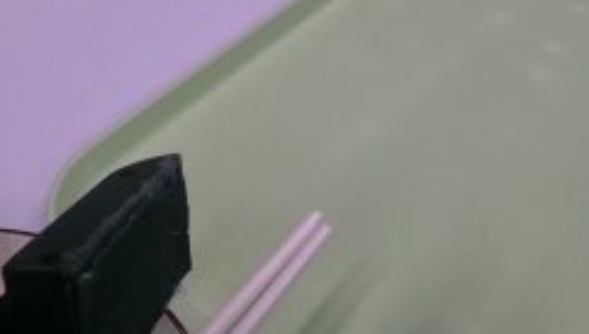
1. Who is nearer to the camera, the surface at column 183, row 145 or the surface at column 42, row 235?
the surface at column 42, row 235
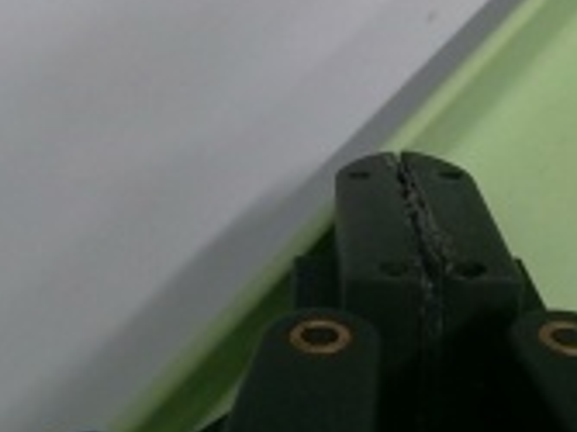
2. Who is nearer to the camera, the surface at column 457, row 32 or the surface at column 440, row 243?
the surface at column 440, row 243
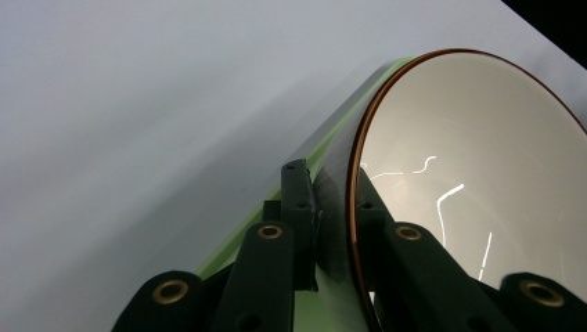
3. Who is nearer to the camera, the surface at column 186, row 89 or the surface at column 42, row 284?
the surface at column 42, row 284
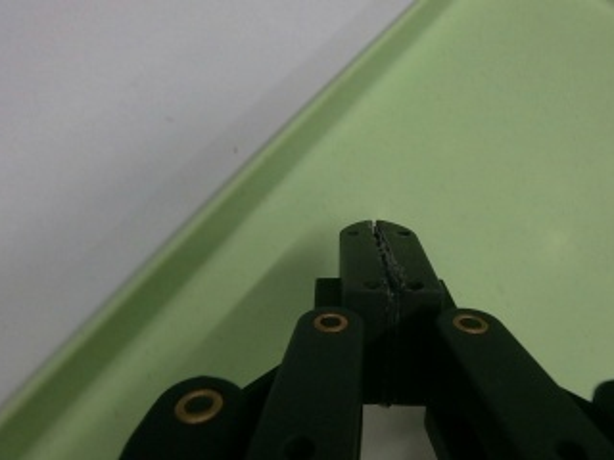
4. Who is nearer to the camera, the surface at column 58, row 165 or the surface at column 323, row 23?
the surface at column 58, row 165
